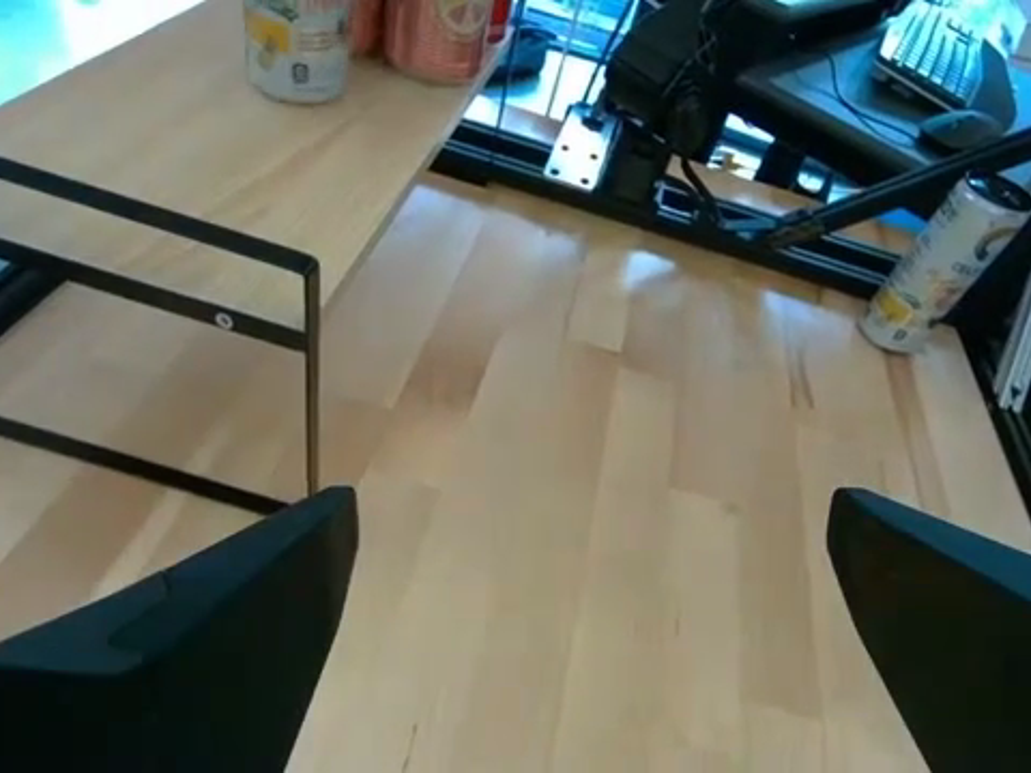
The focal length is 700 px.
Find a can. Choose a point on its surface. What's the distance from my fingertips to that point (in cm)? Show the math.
Where the fingertips would meet: pixel (590, 515), depth ≈ 11.0 cm
Can: pixel (980, 215), depth ≈ 52.4 cm
Ahead = object depth - fingertip depth = 52.4 - 11.0 = 41.4 cm
Right of the fingertips ≈ 33.6 cm
Down from the fingertips ≈ -15.5 cm
Straight-line distance = sqrt(ahead^2 + right^2 + down^2) = sqrt(41.4^2 + 33.6^2 + (-15.5)^2) = 55.5 cm
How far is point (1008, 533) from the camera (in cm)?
50.0
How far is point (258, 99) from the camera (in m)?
0.394
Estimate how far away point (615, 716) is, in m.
0.349
